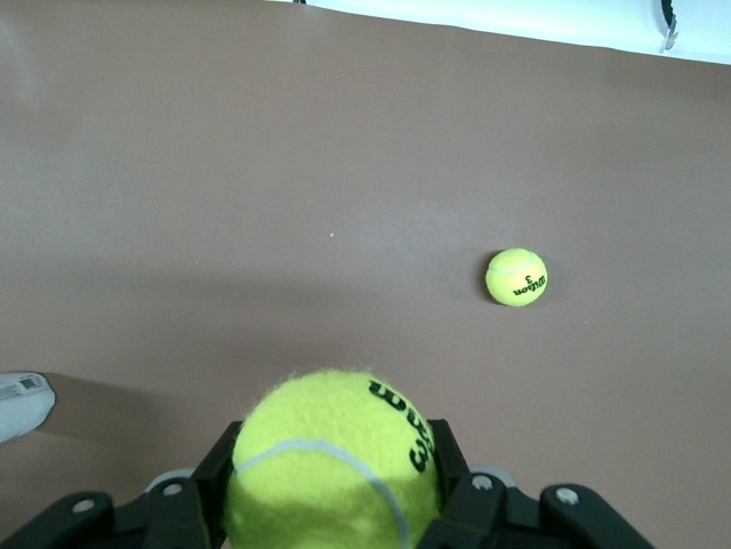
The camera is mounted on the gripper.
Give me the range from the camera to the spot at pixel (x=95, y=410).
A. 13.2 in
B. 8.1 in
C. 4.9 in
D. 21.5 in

D

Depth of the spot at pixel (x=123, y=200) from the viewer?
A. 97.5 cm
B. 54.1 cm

B

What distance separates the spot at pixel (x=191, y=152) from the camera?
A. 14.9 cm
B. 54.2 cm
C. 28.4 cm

B

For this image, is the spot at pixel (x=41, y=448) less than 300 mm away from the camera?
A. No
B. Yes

A

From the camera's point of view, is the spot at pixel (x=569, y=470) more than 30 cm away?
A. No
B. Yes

B

